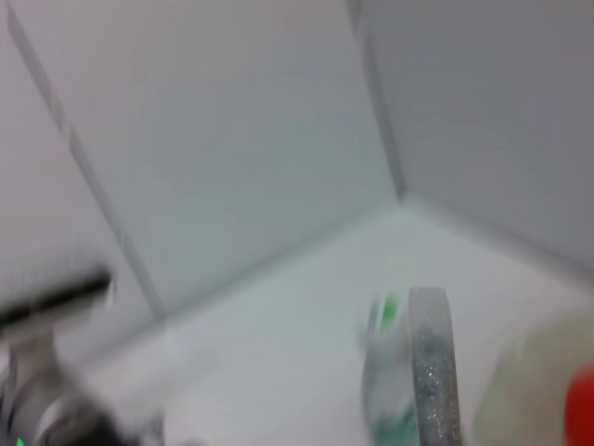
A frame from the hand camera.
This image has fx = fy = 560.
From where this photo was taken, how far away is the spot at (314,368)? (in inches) 24.6 inches
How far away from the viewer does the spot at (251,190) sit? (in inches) 31.3 inches
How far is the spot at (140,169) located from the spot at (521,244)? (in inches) 18.8 inches
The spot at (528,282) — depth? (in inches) 24.8 inches
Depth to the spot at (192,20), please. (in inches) 27.3 inches
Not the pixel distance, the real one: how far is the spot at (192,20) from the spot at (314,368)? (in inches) 17.4 inches
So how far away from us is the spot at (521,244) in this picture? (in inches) 25.3 inches
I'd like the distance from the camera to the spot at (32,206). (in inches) 27.8 inches
